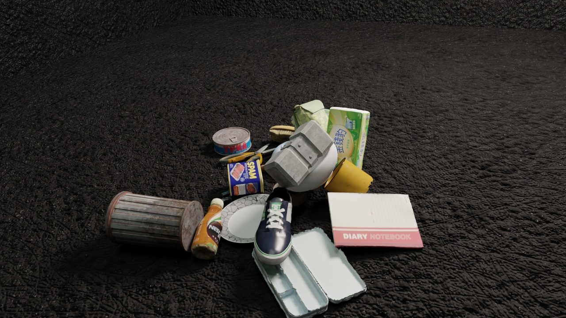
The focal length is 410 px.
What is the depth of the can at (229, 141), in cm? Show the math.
Edge pixels: (212, 141), (251, 141)
Real size ≈ 13.2 cm
Size in pixels = 251 − 212 = 39 px
Distance = focal length × real size / size in pixels = 410 × 13.2 / 39 = 138.8 cm
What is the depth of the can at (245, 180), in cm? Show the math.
Edge pixels: (228, 180), (262, 176)
Real size ≈ 9.8 cm
Size in pixels = √((262 − 228)² + (180 − 176)²) = 34 px
Distance = focal length × real size / size in pixels = 410 × 9.8 / 34 = 118.2 cm
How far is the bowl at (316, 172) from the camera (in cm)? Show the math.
Edge pixels: (288, 190), (335, 145)
Real size ≈ 17.6 cm
Size in pixels = √((335 − 288)² + (190 − 145)²) = 65 px
Distance = focal length × real size / size in pixels = 410 × 17.6 / 65 = 111.0 cm
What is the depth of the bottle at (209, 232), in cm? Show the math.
Edge pixels: (221, 198), (200, 259)
Real size ≈ 15.6 cm
Size in pixels = √((221 − 200)² + (259 − 198)²) = 65 px
Distance = focal length × real size / size in pixels = 410 × 15.6 / 65 = 98.4 cm
